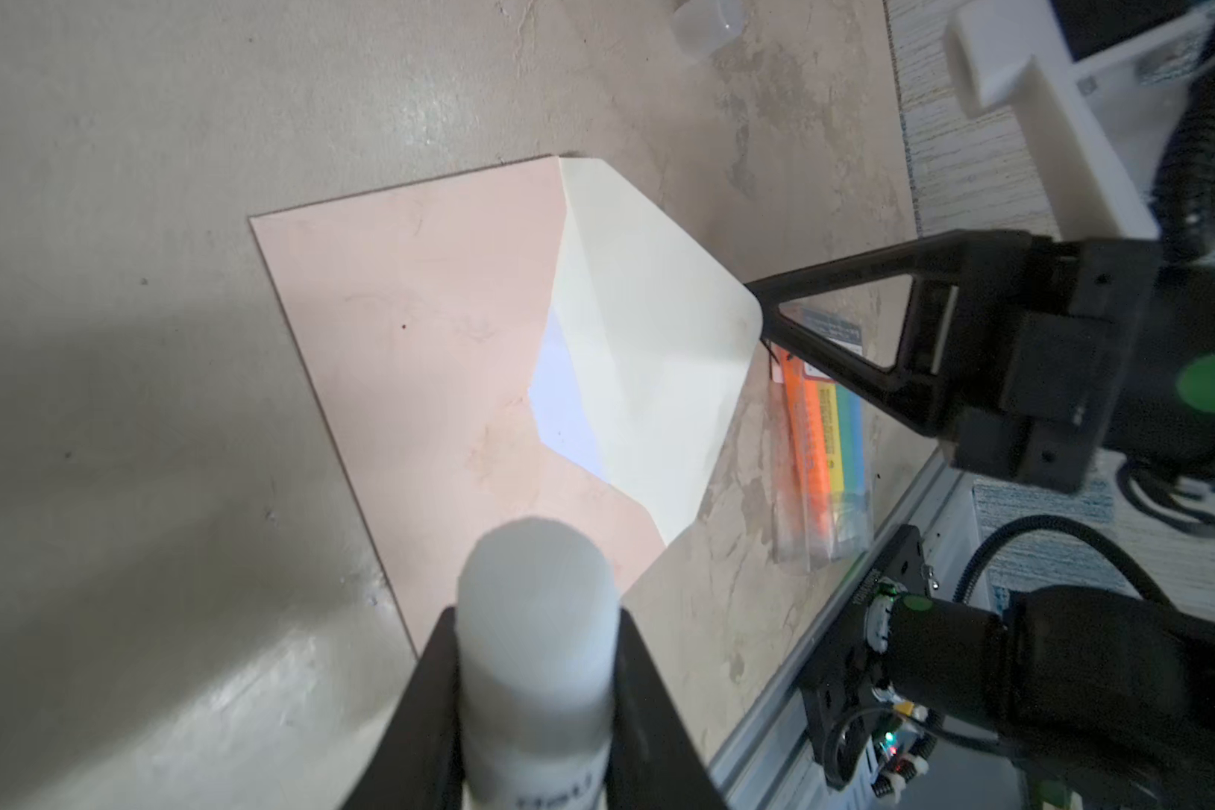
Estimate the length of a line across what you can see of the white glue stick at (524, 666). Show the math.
Real span ≈ 2.1 cm
Endpoints: (460, 666), (613, 666)
Span in the image = 613 - 460 = 153 px
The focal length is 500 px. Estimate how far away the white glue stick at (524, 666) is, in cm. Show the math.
Depth = focal length · real span / span in the image = 500 · 2.1 / 153 = 6.9 cm
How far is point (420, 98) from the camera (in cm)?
16.2
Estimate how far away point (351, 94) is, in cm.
14.8
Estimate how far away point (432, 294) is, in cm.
15.8
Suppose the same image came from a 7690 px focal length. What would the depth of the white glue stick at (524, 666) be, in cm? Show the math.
Depth = focal length · real span / span in the image = 7690 · 2.1 / 153 = 105.5 cm
